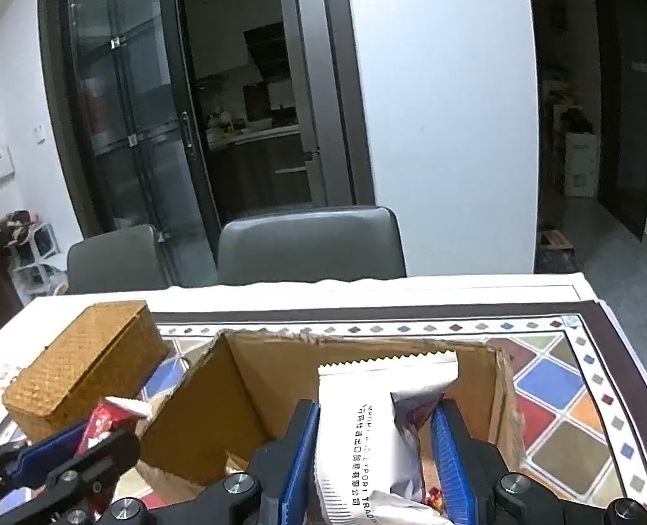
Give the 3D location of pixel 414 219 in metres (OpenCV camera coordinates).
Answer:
(0.326, -0.160, 1.388)

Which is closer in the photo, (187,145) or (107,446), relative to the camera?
(107,446)

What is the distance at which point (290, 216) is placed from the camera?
2.465 feet

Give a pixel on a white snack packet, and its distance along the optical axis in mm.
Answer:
(363, 438), 99 mm

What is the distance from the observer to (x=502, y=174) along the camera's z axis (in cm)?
123.2

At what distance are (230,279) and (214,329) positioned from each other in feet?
0.553

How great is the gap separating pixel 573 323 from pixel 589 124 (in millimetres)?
3276

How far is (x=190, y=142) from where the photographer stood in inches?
61.28

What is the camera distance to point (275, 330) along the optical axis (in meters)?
0.591

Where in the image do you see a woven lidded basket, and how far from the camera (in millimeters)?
(85, 368), 422 millimeters

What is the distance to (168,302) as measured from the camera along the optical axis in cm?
75.4

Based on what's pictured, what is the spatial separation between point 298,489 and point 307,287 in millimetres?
617

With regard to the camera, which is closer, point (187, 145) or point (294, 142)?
point (187, 145)

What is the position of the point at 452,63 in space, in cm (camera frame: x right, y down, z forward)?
(39.7, -66.4, 111.1)

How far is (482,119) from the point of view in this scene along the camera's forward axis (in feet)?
3.834

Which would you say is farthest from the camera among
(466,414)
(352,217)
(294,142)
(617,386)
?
(294,142)

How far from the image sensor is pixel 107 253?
3.119 ft

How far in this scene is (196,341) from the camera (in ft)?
1.972

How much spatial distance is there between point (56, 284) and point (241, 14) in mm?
2784

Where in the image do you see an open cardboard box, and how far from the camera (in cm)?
(218, 412), 30.8 cm
